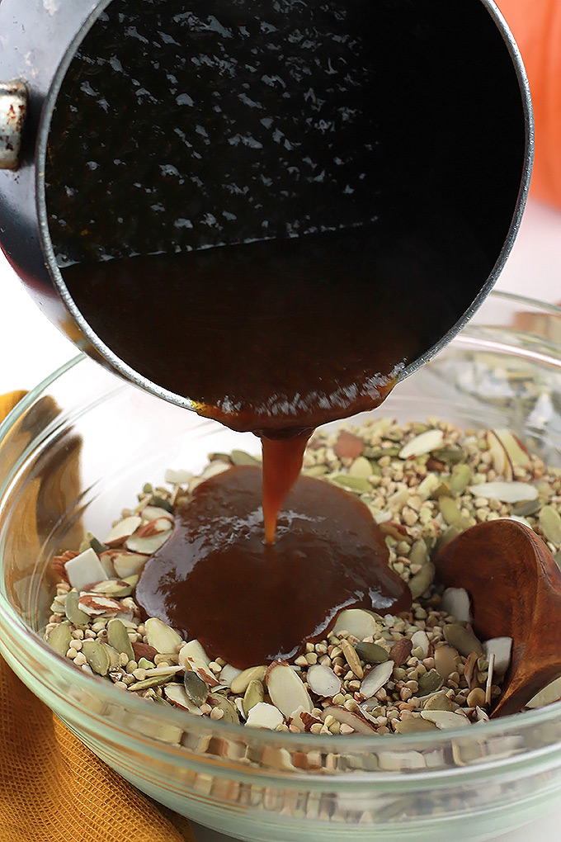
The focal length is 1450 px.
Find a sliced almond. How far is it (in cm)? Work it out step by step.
Pixel: (505, 491)
Edge pixels: (468, 489), (536, 493)
Size in the image = √((536 - 468)² + (493 - 489)²) = 68 px
Real size ≈ 2.1 cm
Distance from the camera = focal length · real size / size in the image = 1450 · 2.1 / 68 = 44.8 cm
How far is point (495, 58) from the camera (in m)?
0.34
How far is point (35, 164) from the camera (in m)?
0.30
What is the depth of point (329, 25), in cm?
35.2
